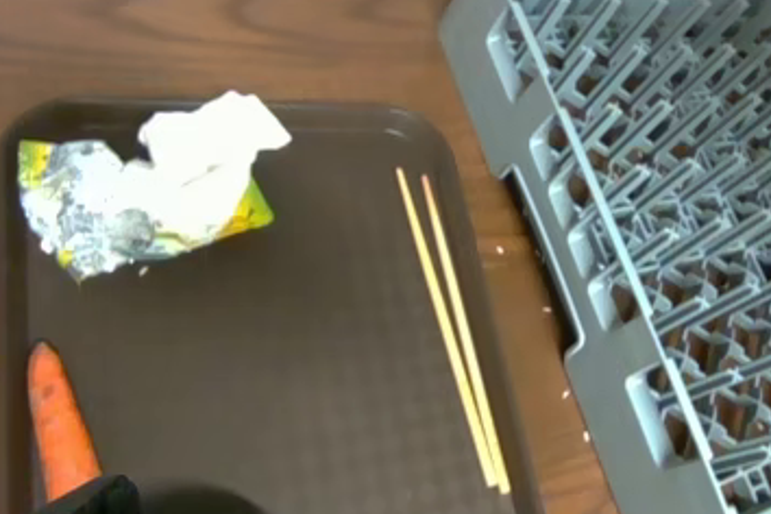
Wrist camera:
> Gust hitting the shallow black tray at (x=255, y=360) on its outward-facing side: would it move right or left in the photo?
Right
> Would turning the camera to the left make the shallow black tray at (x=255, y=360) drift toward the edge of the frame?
No
